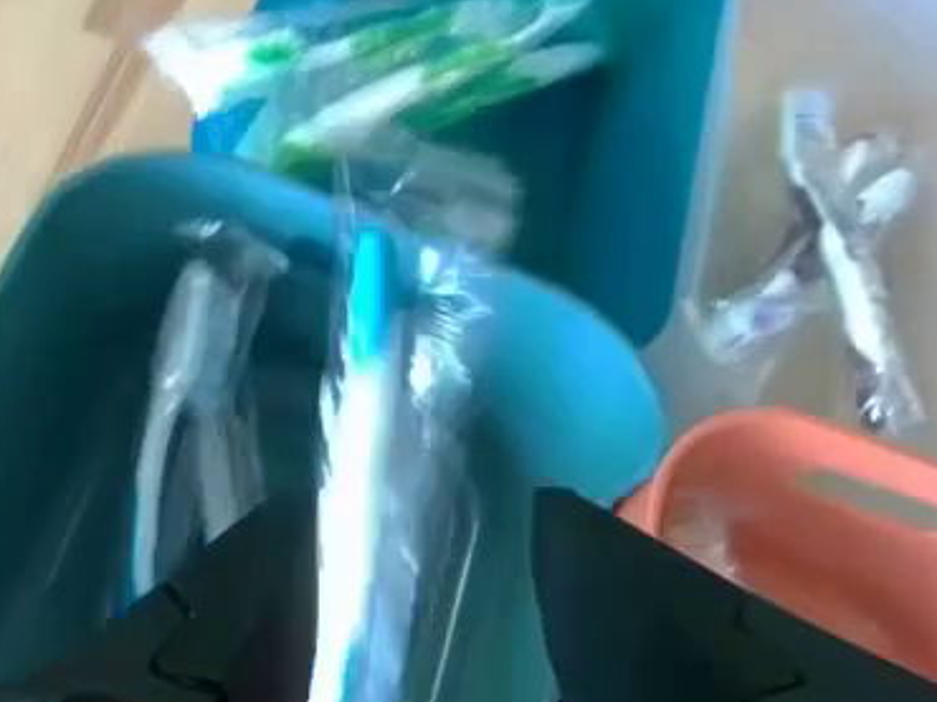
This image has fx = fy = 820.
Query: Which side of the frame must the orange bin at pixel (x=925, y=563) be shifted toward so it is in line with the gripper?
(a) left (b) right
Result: a
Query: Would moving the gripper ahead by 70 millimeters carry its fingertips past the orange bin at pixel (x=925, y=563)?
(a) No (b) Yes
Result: a
